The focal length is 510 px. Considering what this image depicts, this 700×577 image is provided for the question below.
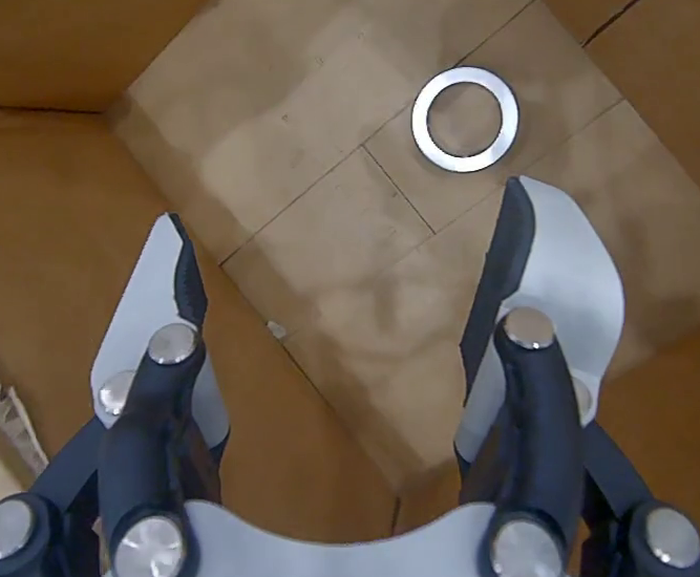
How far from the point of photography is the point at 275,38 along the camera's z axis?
25.7cm

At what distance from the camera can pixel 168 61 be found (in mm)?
276

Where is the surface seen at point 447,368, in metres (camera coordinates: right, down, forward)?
(0.054, 0.044, 0.293)

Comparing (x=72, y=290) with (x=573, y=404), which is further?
(x=72, y=290)

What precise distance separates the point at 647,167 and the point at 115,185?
277mm

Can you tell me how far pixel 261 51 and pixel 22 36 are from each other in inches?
4.40

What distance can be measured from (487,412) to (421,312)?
20.1cm

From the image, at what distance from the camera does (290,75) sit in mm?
262

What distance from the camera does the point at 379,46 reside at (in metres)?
0.246

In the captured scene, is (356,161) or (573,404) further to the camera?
(356,161)

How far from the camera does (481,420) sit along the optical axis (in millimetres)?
89

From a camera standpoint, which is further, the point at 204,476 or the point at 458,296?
the point at 458,296

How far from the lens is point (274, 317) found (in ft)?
1.022

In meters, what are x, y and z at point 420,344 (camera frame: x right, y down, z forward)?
(0.040, 0.031, 0.293)

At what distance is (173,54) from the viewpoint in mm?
274

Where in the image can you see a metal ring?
(420, 125)

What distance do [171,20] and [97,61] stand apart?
0.044 m

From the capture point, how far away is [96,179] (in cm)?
26.9
